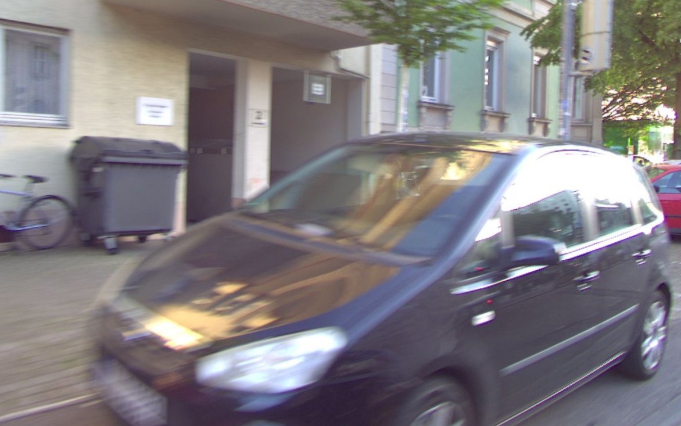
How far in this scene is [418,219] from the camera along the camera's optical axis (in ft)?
13.5

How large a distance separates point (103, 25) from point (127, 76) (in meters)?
0.75

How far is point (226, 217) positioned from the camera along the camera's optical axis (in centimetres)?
310

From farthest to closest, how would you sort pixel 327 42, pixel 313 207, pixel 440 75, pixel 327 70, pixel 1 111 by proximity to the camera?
pixel 440 75 > pixel 327 70 > pixel 327 42 > pixel 1 111 > pixel 313 207

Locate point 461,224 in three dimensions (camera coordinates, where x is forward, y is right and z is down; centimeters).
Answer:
(496, 100, 8)

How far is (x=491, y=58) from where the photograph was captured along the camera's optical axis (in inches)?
702

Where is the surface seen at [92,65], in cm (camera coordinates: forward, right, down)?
(760, -344, -196)

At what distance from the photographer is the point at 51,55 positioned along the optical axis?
753cm

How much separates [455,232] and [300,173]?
180 cm

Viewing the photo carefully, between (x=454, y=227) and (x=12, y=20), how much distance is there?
19.6 feet

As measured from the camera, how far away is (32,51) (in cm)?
733

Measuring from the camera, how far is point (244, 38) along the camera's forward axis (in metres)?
9.66

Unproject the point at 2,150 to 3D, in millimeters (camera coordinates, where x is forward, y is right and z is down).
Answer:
(6839, -4254, -747)

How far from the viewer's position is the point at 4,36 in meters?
7.03

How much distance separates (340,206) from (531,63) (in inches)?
660

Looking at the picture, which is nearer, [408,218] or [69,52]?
[408,218]

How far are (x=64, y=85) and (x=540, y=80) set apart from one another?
1665cm

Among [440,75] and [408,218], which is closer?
[408,218]

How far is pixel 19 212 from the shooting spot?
6993mm

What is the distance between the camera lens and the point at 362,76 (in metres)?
12.3

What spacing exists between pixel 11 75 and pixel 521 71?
49.9 feet

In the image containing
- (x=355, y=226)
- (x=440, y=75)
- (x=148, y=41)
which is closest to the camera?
(x=355, y=226)

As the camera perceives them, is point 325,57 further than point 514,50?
No
